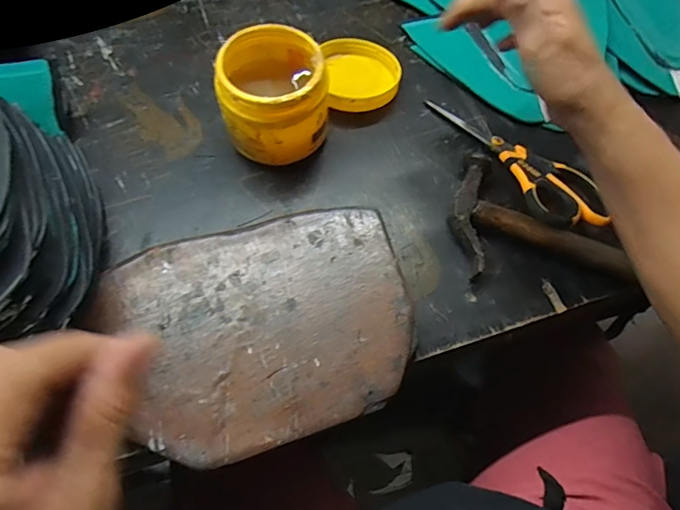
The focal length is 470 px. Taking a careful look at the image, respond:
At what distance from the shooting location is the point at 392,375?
1.147ft

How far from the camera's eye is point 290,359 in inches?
13.78

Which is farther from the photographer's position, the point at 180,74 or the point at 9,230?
the point at 180,74

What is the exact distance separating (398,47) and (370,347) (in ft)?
1.129

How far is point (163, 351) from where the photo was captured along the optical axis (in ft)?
1.131

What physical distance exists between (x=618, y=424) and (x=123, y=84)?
0.627 meters

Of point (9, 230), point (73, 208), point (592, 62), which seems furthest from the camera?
point (73, 208)

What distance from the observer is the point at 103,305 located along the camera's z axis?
0.358 m

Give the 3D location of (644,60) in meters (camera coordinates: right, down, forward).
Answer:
(0.325, -0.208, 0.505)

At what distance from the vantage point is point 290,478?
493mm

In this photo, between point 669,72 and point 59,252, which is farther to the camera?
point 669,72

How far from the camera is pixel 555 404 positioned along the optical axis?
0.686m

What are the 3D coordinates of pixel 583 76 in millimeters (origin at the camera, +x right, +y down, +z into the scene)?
(160, -117, 309)

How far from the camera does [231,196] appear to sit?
16.97 inches

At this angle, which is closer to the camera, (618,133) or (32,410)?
(32,410)

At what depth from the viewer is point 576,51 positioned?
30.8cm

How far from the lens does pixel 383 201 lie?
0.435 metres

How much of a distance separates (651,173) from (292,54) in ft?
1.021

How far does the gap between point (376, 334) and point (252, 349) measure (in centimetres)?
9.4

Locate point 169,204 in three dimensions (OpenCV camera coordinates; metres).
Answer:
(-0.153, -0.045, 0.424)

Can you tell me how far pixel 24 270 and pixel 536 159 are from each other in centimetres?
42.1

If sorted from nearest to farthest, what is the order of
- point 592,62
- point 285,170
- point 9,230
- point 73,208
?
point 9,230 → point 592,62 → point 73,208 → point 285,170

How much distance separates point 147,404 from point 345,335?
14.8 centimetres
